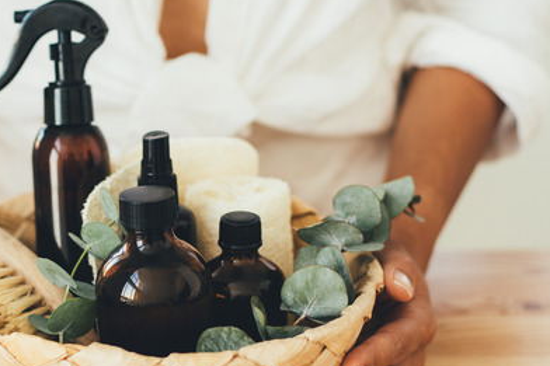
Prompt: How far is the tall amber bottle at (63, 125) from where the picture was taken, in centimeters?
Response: 77.0 cm

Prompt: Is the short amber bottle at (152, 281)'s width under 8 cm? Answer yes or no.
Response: yes

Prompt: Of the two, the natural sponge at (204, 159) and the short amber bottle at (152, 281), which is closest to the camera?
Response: the short amber bottle

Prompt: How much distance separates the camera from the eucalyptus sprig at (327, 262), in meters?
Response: 0.722 m

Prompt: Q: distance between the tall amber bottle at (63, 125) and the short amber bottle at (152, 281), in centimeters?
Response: 15.0 cm

